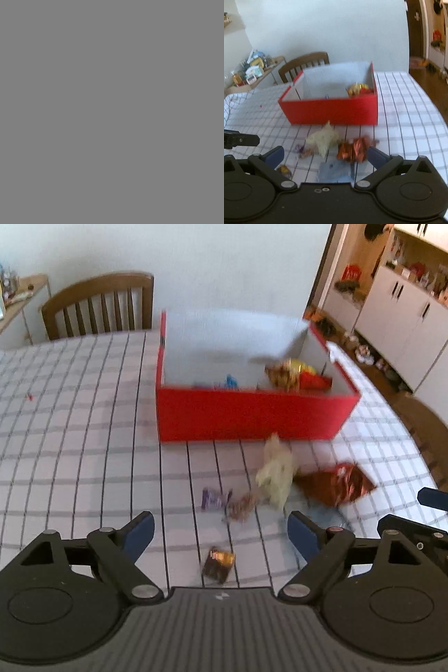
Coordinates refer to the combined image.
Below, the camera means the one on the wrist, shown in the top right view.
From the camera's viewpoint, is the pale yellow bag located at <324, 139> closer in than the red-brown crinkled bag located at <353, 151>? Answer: no
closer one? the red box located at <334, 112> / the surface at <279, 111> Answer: the red box located at <334, 112>
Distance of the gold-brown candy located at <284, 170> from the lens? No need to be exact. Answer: 27 cm
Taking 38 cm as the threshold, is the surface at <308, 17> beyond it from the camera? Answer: yes
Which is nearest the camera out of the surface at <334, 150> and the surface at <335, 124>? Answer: the surface at <334, 150>
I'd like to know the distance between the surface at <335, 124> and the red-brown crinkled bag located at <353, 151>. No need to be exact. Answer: 13 cm
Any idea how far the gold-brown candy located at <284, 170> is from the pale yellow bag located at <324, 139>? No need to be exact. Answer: 12 cm
